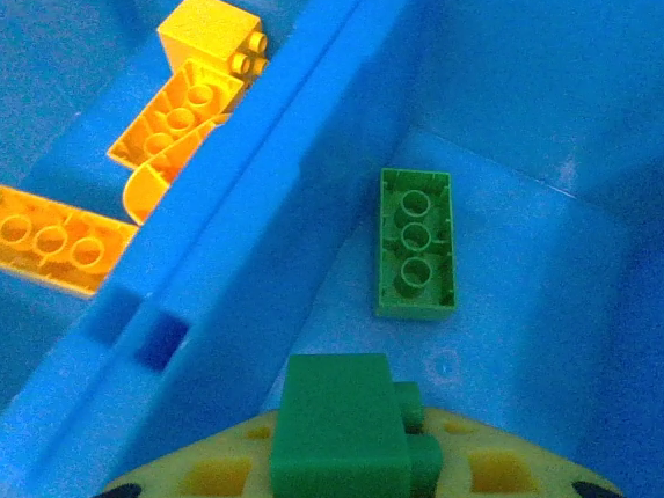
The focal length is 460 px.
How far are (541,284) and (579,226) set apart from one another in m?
0.039

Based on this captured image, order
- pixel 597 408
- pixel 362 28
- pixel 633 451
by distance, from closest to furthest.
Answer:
pixel 362 28 < pixel 633 451 < pixel 597 408

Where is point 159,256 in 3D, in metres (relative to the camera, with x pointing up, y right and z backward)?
(-0.002, -0.035, -0.093)

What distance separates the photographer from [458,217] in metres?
0.220

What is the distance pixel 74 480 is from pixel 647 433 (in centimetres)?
17.5

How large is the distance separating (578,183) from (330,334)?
13.9cm

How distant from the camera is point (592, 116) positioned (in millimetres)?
184

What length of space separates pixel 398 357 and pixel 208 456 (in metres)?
0.132

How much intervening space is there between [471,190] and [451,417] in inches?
6.39

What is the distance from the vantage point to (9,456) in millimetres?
77

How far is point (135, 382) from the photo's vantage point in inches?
3.28

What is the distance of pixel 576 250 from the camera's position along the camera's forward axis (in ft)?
0.705

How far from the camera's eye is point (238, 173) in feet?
0.333

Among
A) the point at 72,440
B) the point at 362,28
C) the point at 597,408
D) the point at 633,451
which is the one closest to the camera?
the point at 72,440

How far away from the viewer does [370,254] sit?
211mm

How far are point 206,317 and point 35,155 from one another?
0.189 meters

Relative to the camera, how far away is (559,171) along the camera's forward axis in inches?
8.50

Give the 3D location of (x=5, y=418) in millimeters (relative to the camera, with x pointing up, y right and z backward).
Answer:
(-30, -58, -80)

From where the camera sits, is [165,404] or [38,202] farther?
[38,202]

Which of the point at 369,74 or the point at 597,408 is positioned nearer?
the point at 369,74

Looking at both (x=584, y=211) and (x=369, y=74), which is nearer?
(x=369, y=74)

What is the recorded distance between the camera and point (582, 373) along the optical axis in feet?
0.631

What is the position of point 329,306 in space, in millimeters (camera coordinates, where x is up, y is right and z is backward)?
(-25, -1, -200)
